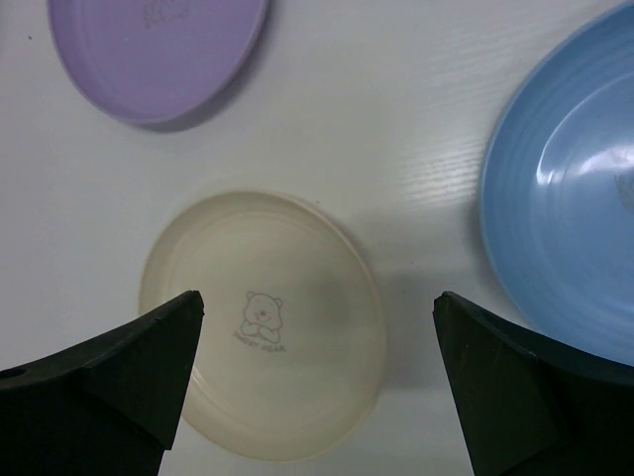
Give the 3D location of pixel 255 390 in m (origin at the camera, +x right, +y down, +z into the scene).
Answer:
(-0.053, 0.114, 0.300)

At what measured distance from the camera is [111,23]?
1.035 ft

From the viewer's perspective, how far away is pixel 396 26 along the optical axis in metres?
0.245

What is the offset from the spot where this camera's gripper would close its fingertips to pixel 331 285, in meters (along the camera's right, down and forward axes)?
(0.008, 0.008, 0.121)

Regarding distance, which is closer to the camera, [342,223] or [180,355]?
[180,355]

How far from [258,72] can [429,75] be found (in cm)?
12.1

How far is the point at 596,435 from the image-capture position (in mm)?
62

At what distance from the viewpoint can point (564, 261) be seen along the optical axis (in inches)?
8.68

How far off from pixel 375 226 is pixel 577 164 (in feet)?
0.394

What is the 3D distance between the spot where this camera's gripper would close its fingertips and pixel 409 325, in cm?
12.9

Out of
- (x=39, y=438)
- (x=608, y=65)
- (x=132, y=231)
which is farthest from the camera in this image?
(x=132, y=231)

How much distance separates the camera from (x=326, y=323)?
0.274 meters

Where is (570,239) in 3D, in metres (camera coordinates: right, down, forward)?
(0.139, -0.002, 0.219)

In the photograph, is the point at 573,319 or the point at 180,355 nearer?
the point at 180,355

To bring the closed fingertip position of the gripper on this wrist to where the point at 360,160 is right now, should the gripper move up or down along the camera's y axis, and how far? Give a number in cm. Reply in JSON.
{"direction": "up", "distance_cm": 7.7}

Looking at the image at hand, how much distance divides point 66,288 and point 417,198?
0.331 meters

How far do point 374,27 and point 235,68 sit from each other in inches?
3.84

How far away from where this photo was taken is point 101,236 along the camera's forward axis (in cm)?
34.4

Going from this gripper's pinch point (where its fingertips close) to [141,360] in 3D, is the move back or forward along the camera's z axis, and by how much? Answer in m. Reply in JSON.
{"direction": "back", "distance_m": 0.050}

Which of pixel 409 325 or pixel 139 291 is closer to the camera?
pixel 409 325

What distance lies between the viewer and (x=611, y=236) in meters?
0.212

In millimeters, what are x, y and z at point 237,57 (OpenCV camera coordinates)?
(-61, -131, 273)

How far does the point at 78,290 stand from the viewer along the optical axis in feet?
1.177

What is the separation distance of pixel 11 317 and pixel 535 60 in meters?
0.507

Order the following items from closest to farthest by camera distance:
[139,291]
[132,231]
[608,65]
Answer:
1. [608,65]
2. [139,291]
3. [132,231]

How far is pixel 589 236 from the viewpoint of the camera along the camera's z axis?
216mm

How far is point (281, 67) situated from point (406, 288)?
17.5 cm
